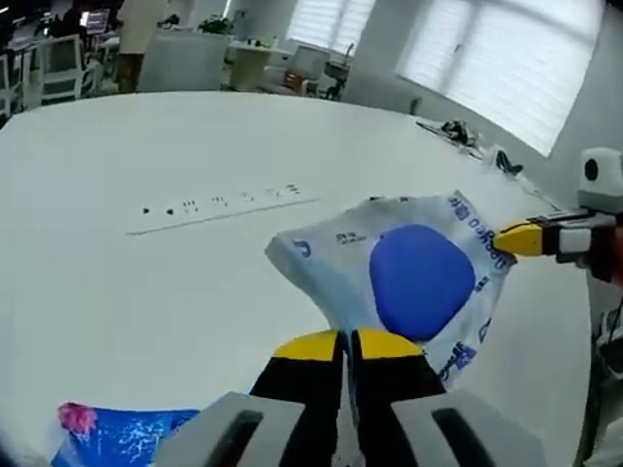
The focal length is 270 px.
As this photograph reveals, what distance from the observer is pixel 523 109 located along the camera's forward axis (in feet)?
4.86

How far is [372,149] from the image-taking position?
68.9 centimetres

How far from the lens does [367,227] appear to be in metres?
0.16

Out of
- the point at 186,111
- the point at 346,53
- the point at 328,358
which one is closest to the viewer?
the point at 328,358

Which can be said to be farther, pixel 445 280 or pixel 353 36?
pixel 353 36

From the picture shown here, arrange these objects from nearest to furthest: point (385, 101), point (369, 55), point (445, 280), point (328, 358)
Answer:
point (328, 358), point (445, 280), point (385, 101), point (369, 55)

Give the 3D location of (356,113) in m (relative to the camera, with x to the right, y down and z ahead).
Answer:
(0.170, -0.477, 0.987)

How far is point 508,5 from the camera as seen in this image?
119.3 centimetres

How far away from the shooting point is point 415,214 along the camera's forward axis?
0.19m

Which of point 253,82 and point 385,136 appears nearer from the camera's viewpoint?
point 385,136

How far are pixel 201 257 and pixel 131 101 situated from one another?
599 millimetres

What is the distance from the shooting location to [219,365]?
196mm

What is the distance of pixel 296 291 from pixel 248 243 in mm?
82

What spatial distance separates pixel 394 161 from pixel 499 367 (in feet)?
1.80

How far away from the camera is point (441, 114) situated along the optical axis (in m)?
2.07

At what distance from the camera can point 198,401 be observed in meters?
0.17

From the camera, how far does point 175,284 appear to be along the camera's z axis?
24.1cm

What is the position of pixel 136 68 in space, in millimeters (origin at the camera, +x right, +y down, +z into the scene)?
(-1630, -1379, 1681)

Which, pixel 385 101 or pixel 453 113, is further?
pixel 453 113

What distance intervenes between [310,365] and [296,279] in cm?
4.6

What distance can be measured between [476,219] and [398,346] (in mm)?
182

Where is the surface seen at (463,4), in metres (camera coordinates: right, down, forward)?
(1.330, -2.112, 1.504)

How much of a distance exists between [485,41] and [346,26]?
182.9 centimetres
